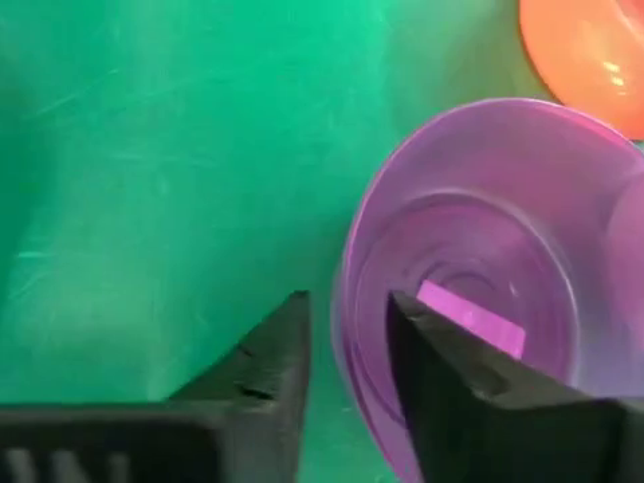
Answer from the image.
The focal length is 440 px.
<question>Find the depth of the spot at pixel (x=468, y=264). Use centimeters.</question>
<answer>13</answer>
<question>Find the distance between the spot at pixel (x=179, y=356) and the spot at pixel (x=244, y=94). Use centimeters.</question>
<answer>9</answer>
<question>Depth estimate for the spot at pixel (x=179, y=356), please. Use centimeters.</question>
<answer>12</answer>
<question>Give me the depth of the spot at pixel (x=550, y=364). Use centimeters.</question>
<answer>13</answer>
<question>Please report the distance between the lens and the spot at pixel (x=244, y=94). Use centimeters.</question>
<answer>15</answer>
<question>How far is the spot at pixel (x=26, y=252) from where the picture was taken in centimeters?</question>
<answer>12</answer>
<question>Say how far the spot at pixel (x=546, y=314) is from the spot at pixel (x=26, y=252). Use centimeters.</question>
<answer>15</answer>
